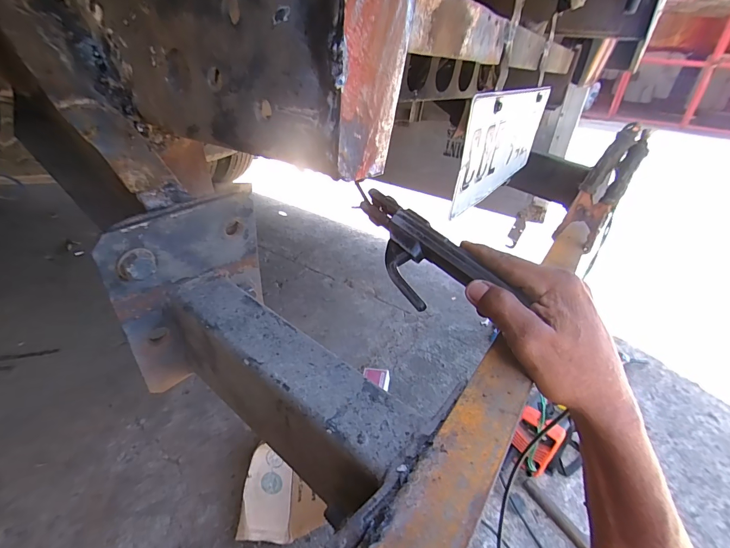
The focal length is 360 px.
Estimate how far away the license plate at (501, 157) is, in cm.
52.2
